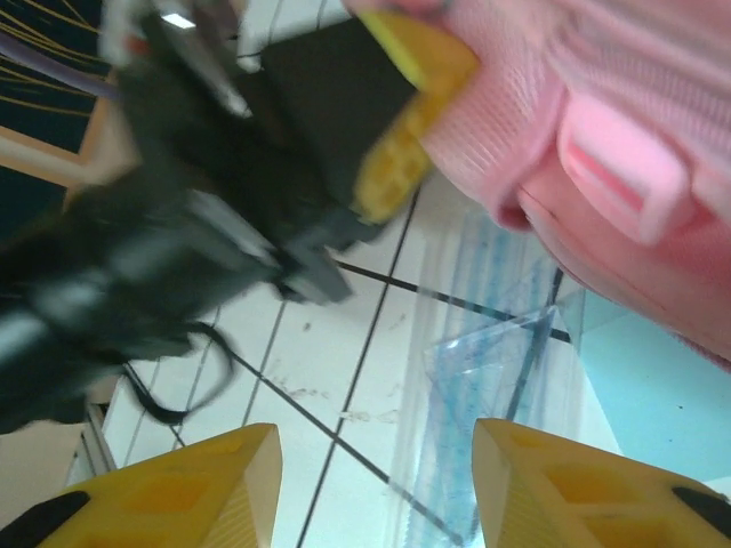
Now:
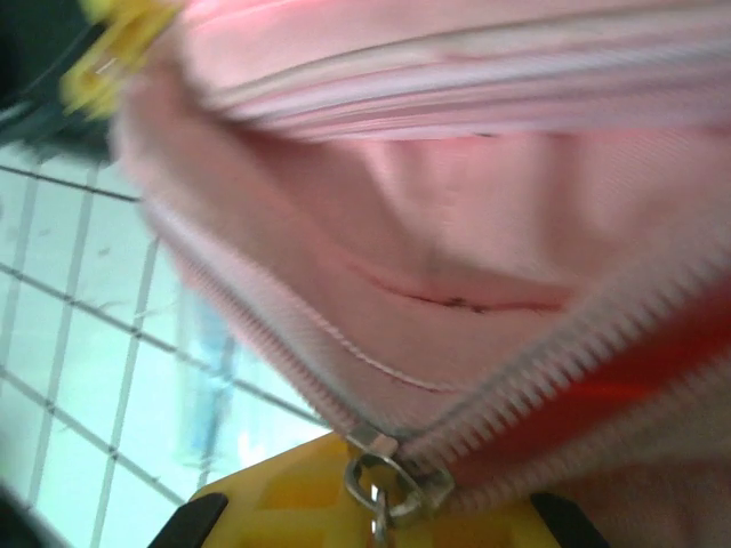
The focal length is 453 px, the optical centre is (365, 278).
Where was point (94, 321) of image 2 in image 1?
[284, 406]
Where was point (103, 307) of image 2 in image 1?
[295, 394]
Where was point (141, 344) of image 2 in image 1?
[338, 455]
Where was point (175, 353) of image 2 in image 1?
[386, 482]
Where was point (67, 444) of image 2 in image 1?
out of view
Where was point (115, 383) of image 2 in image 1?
[298, 497]
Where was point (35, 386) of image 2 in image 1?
hidden
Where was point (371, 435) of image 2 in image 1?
on the gripper
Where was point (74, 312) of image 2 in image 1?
[261, 392]
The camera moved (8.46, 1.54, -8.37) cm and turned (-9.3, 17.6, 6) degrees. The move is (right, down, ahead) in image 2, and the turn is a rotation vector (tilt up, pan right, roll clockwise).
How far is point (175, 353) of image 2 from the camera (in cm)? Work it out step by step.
In image 1: (386, 482)
Lens distortion: small
With the camera's turn undone = (386, 482) rotated by (9.3, -17.6, -6) degrees = (264, 407)
Parallax in x = 264 - 175 = 89 px
Pixels from centre = 264 - 365 = -101 px
Depth = (focal length * move right - pixels from centre * move ahead) / parallax = (453 * 8.46 - (-101) * (-8.37)) / 89 = (3832.38 - 845.37) / 89 = 2987.01 / 89 = 33.6 cm
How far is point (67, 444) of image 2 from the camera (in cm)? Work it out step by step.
In image 1: out of view, so can't triangulate
Estimated depth: about 38.9 cm
